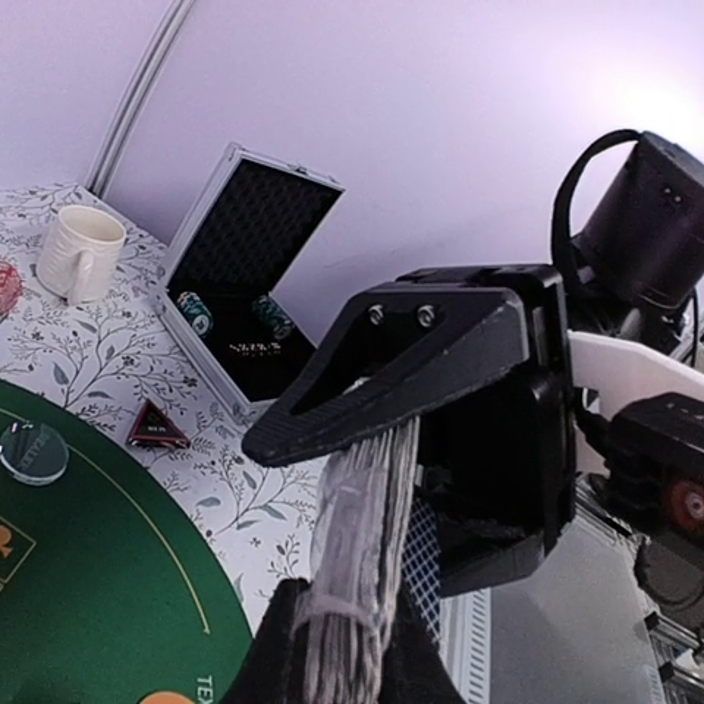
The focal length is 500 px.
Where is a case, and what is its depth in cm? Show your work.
Pixel: (261, 206)
Edges: (211, 388), (288, 163)
Size in pixels = √((288 - 211)² + (388 - 163)²) = 238 px
Actual size ≈ 28.6 cm
Distance = focal length × actual size / size in pixels = 500 × 28.6 / 238 = 60.1 cm
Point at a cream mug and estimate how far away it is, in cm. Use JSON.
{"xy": [72, 279], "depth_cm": 50.7}
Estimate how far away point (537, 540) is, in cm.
15.8
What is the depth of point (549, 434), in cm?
14.5
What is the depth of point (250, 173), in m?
0.553
